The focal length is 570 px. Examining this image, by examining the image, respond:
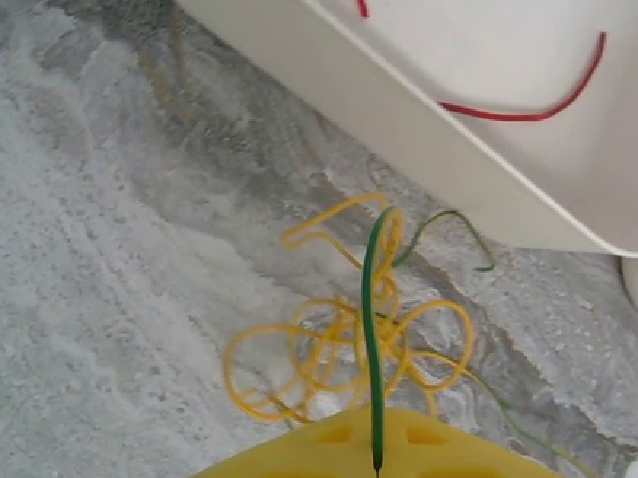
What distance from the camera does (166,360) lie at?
213 millimetres

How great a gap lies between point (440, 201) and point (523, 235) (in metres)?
0.038

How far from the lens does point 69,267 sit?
0.201 meters

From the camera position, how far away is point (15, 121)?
7.76 inches

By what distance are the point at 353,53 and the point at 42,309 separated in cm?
13.2

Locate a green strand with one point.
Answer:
[370,328]

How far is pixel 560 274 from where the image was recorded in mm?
293

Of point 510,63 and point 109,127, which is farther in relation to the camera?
point 510,63

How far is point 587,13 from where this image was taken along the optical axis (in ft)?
1.001

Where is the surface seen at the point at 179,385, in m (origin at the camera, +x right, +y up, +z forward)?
(-0.050, -0.053, 0.214)

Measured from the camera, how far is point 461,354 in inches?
10.43

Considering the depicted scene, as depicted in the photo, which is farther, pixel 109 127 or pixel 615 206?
pixel 615 206

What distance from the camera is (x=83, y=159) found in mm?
205

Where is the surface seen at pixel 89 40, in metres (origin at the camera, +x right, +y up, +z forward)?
(-0.081, 0.071, 0.207)

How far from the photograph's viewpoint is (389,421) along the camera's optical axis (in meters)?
0.083

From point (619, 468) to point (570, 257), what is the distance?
122 mm

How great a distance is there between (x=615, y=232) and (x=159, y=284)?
18.8 centimetres

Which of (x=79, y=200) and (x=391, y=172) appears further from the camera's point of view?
(x=391, y=172)
